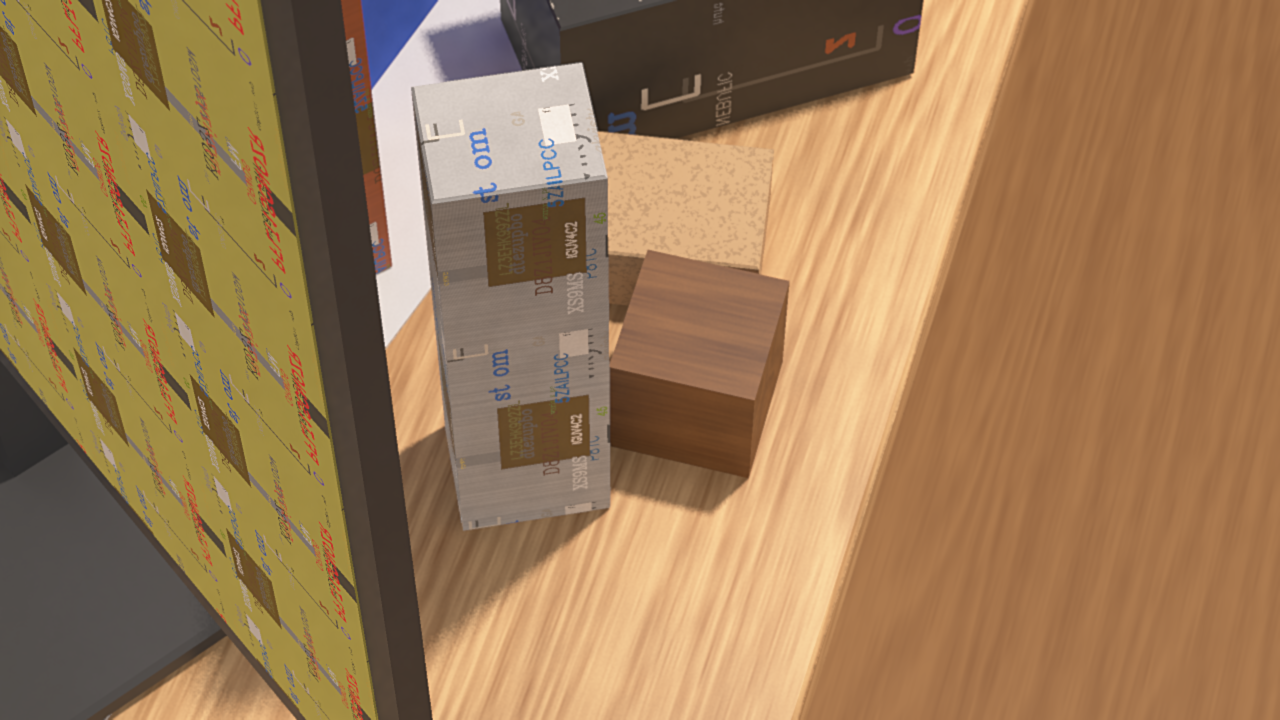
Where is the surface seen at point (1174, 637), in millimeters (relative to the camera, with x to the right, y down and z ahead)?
(294, 153, 1541)

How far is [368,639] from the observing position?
0.561 m

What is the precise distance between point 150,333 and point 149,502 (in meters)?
0.104

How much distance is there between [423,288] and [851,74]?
16.5cm

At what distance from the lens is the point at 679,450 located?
875mm

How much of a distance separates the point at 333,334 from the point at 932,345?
1205mm

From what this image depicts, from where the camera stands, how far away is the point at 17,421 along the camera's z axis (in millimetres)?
843

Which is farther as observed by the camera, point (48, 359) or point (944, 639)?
point (944, 639)

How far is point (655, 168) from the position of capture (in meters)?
0.908

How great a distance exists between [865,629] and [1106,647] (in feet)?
0.435

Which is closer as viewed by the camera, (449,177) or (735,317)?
(449,177)

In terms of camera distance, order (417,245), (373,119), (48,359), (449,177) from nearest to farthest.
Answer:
(48,359) < (449,177) < (373,119) < (417,245)

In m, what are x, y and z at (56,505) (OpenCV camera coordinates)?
(-0.179, 0.045, 0.857)

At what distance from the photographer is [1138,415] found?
1.621m

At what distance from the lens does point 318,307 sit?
1.514ft

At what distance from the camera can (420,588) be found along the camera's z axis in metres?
0.855

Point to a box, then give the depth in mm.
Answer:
(519, 290), 764 mm

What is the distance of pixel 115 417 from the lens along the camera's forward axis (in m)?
0.640
